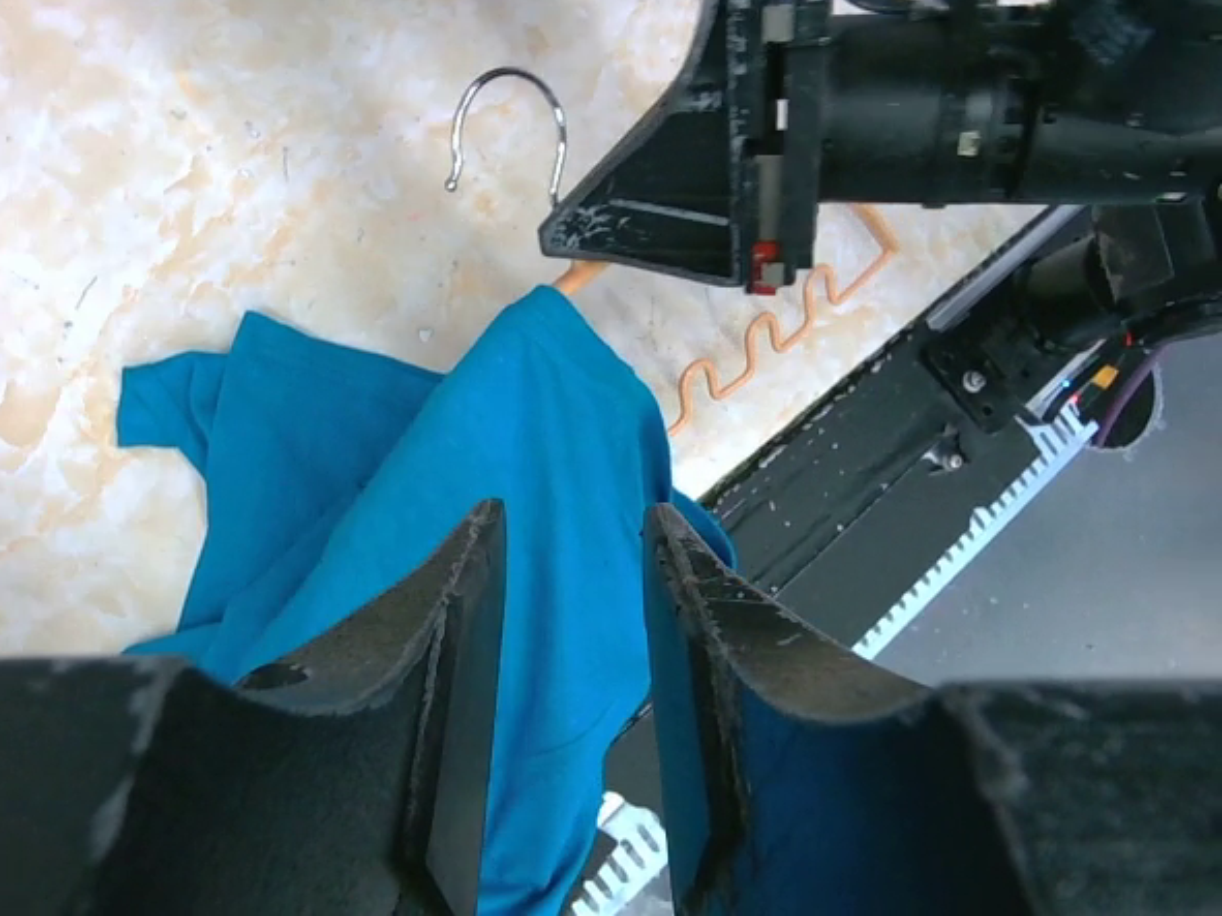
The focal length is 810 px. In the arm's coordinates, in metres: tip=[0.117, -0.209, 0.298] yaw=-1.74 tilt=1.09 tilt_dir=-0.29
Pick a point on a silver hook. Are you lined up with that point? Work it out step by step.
Silver hook: pixel (499, 73)
Where the gripper would land, going straight down: (465, 570)
Error right in the picture ≈ 0.012 m
Error up in the picture ≈ 0.288 m
Picture right, in the arm's axes = (cos(yaw), sin(yaw)) = (cos(-1.74), sin(-1.74)) = (-0.168, -0.986)
Picture up, in the arm's axes = (-sin(yaw), cos(yaw)) = (0.986, -0.168)
Move = error right · picture right + error up · picture up = 0.012 · (-0.168, -0.986) + 0.288 · (0.986, -0.168) = (0.282, -0.060) m
New position = tip + move = (0.117, -0.209) + (0.282, -0.060) = (0.399, -0.269) m
Length of the move = √(0.282² + (-0.060)²) = 0.288 m
Lined up (within 0.02 m)? 0.288 ≥ 0.02, so no
